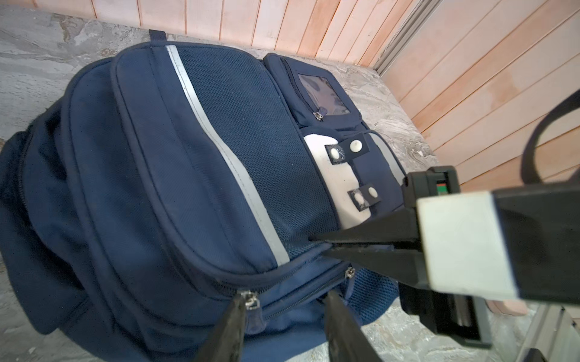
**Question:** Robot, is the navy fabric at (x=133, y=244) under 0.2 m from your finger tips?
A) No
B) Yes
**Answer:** B

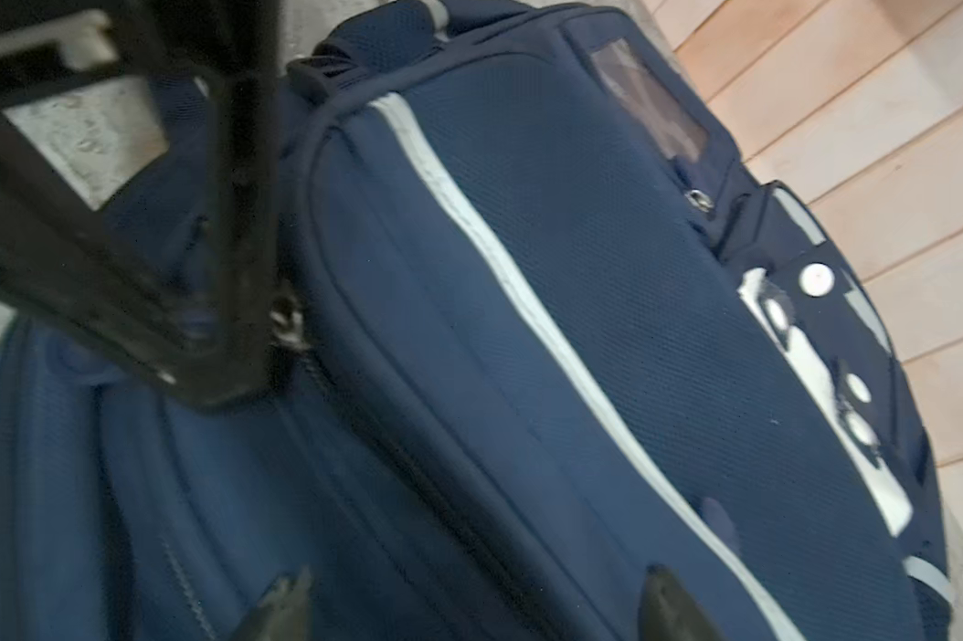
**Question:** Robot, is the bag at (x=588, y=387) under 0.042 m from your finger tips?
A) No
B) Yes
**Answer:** A

